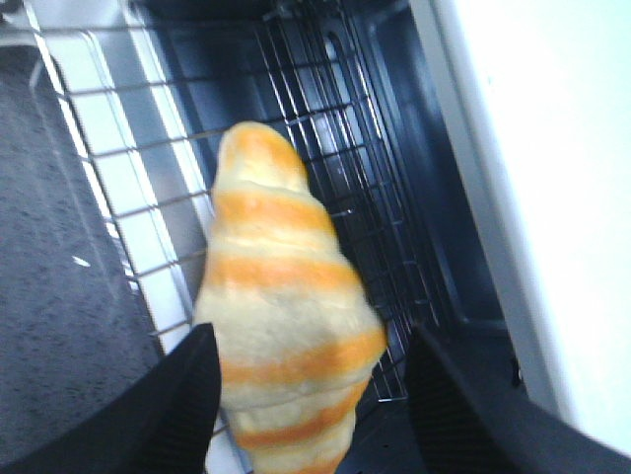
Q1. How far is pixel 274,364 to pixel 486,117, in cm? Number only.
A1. 10.7

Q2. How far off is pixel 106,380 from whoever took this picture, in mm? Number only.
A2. 240

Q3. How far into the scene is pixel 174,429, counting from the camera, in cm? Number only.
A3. 8.0

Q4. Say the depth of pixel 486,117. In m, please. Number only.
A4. 0.132

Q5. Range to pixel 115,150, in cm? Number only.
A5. 21.5

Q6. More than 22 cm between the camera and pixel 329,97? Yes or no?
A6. yes

